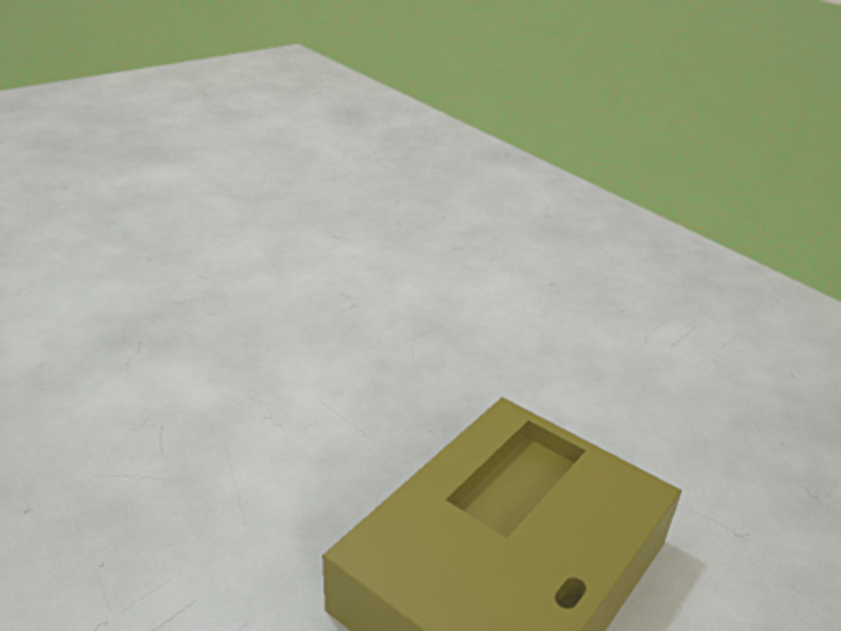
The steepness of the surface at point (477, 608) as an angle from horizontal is 0 deg.
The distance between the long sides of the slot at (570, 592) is 0.008m.
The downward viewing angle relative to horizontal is 34 deg.
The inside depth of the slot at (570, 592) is 0.010m.
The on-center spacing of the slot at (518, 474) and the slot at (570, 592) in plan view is 0.058m.
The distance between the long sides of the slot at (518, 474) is 0.029m.
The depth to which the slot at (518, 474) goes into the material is 0.010m.
